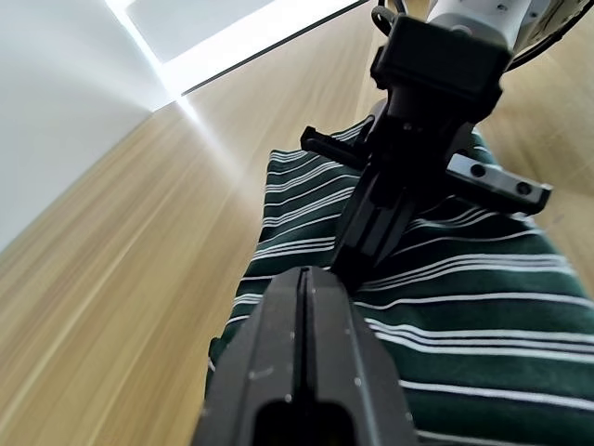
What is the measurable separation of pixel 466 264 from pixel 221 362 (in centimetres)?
13.0

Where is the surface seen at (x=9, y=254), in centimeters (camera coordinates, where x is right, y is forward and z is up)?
(-56.3, 53.4, -2.4)

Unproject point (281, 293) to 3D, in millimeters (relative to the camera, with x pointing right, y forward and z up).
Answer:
(-6, 84, -15)

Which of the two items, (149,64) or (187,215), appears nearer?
(187,215)

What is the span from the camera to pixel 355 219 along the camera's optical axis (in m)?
0.148

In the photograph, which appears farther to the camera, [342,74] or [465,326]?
[342,74]

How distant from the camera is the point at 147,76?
856 mm

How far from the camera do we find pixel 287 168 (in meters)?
0.286

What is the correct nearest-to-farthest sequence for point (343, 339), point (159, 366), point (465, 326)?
point (343, 339) < point (465, 326) < point (159, 366)

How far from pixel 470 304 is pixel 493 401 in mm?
41

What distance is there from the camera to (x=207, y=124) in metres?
0.531

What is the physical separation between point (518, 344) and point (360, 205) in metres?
0.089

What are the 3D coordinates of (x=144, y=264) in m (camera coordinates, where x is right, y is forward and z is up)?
(-0.161, 0.287, -0.023)

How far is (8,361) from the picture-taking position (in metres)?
0.279

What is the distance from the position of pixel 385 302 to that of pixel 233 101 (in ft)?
1.765

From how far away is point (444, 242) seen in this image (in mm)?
154

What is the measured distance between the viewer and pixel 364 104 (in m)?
0.310

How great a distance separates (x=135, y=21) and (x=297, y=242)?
3.333 ft

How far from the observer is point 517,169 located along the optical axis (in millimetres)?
174

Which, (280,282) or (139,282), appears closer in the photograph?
(280,282)

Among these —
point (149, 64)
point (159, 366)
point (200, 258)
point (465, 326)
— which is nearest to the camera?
point (465, 326)

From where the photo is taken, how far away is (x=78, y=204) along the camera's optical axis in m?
0.542

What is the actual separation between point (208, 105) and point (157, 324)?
55.9 cm
